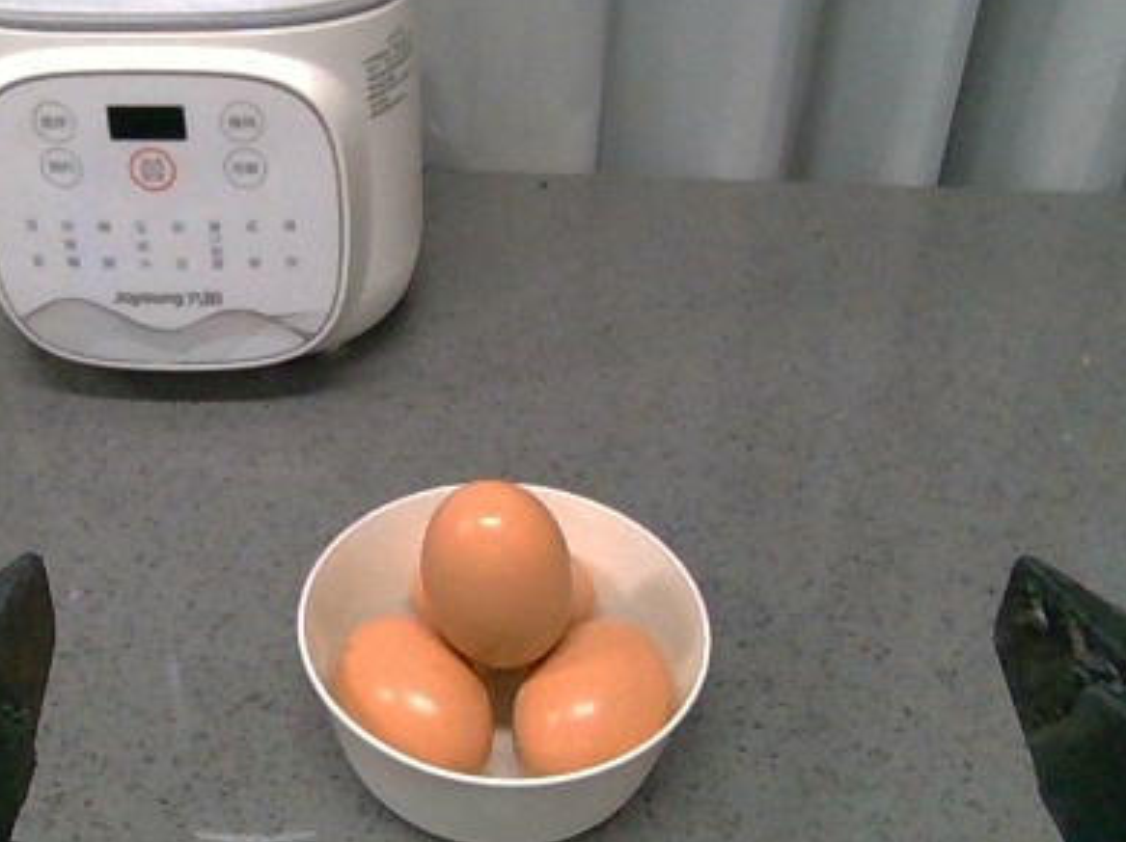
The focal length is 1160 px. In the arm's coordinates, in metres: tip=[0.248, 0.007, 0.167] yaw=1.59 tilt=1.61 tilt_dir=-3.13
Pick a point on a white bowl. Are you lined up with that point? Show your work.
White bowl: pixel (502, 805)
Spot straight below the gripper: below the image
Error right in the image ≈ 0.012 m
Error up in the image ≈ 0.129 m
Image right, in the arm's axes = (cos(yaw), sin(yaw)) = (cos(1.59), sin(1.59)) = (-0.019, 1.000)
Image up, in the arm's axes = (-sin(yaw), cos(yaw)) = (-1.000, -0.019)
Move = error right × image right + error up × image up = 0.012 × (-0.019, 1.000) + 0.129 × (-1.000, -0.019) = (-0.129, 0.010) m
New position = tip + move = (0.248, 0.007) + (-0.129, 0.010) = (0.119, 0.017) m
Length of the move = √((-0.129)² + 0.010²) = 0.129 m
Lined up (within 0.02 m)? 0.129 ≥ 0.02, so no
